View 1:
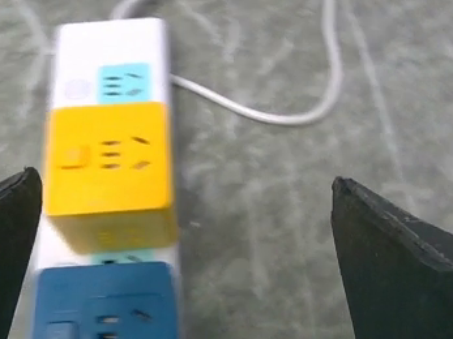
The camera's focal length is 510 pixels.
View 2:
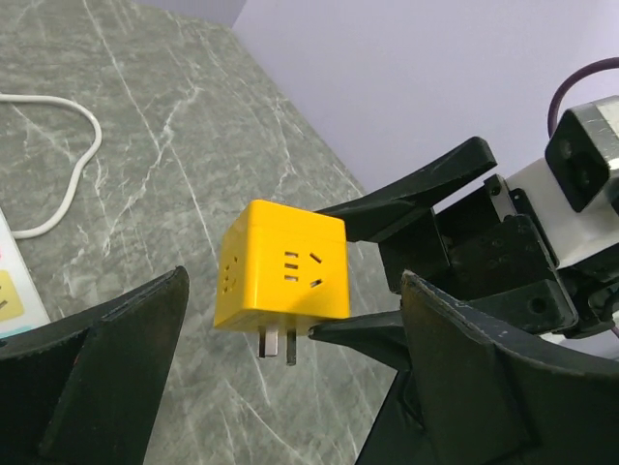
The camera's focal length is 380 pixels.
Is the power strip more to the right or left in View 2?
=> Left.
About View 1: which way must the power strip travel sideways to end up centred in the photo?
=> Right.
